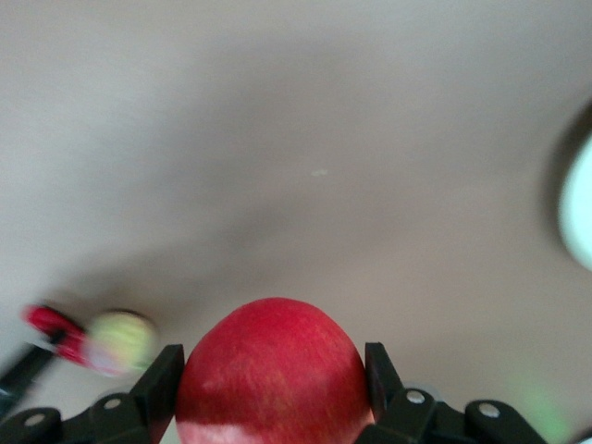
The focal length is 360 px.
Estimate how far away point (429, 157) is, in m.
0.33
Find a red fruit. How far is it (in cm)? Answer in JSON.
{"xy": [274, 375], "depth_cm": 11.7}
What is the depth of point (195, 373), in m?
0.13
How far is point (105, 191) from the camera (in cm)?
37.9
